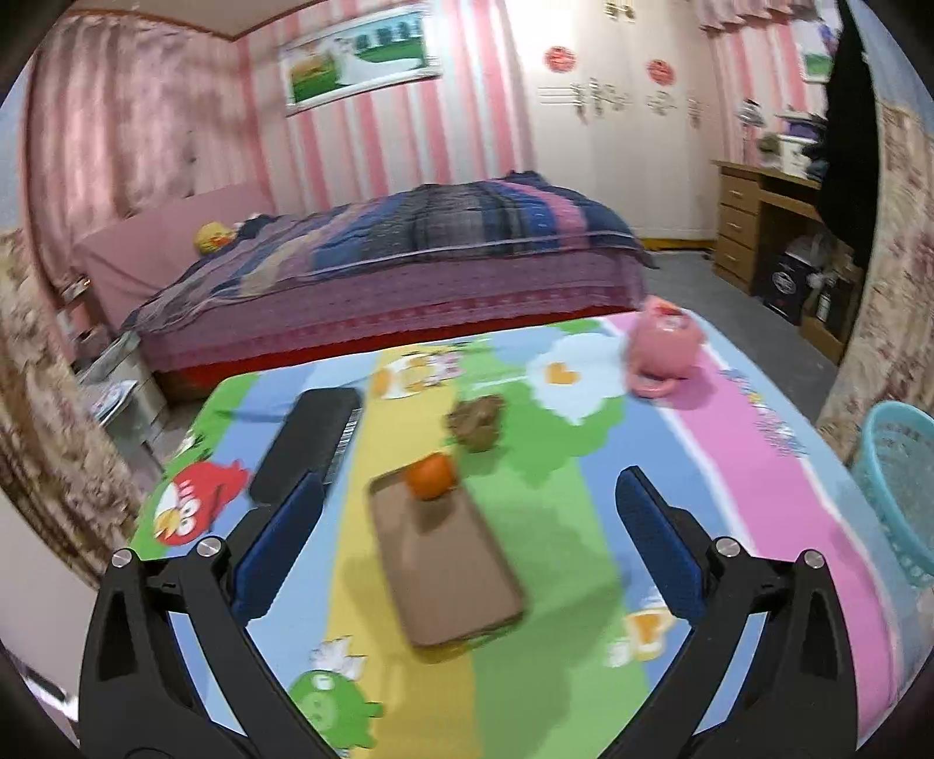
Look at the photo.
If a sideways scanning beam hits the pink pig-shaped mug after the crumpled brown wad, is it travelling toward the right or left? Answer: right
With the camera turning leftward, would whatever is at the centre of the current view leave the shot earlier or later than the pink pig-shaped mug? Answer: later
